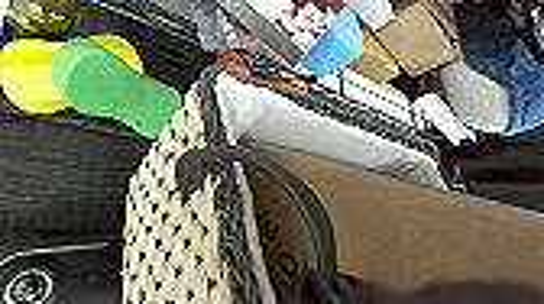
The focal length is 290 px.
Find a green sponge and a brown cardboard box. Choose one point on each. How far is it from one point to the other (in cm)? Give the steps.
Green sponge: at (105, 92), depth ≈ 48.2 cm
Brown cardboard box: at (419, 37), depth ≈ 48.0 cm
Offset in the image plane ≈ 53.1 cm
Depth offset = 48.2 - 48.0 = 0.2 cm
Distance = √(offset in the image plane² + depth offset²) = √(53.1² + 0.2²) = 53.1 cm
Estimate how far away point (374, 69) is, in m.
0.516
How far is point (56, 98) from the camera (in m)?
0.500
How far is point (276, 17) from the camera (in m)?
0.300
